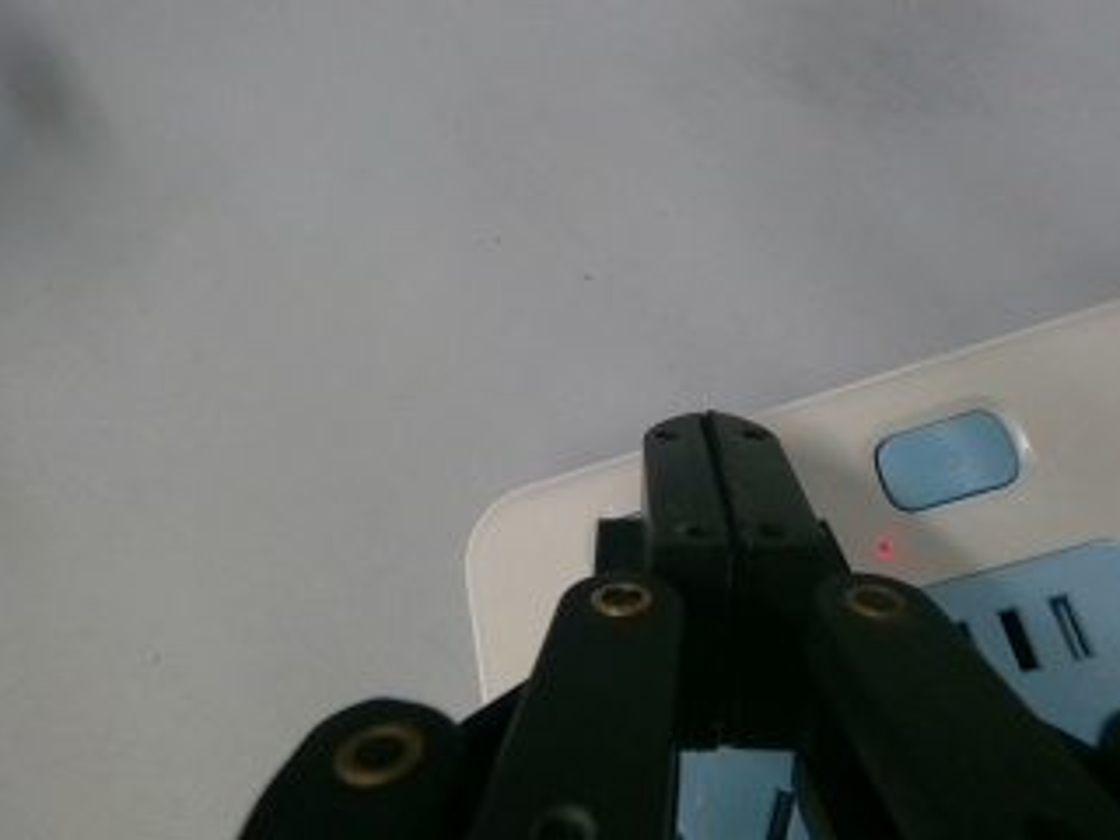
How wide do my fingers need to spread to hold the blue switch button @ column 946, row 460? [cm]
1.1 centimetres.
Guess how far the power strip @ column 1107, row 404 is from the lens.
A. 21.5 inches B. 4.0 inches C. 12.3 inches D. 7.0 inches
B
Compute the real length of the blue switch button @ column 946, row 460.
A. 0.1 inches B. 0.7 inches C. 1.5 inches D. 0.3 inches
B
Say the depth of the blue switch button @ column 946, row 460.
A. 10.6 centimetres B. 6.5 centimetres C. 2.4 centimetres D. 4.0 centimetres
A
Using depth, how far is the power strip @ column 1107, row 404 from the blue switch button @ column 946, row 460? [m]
0.022 metres.
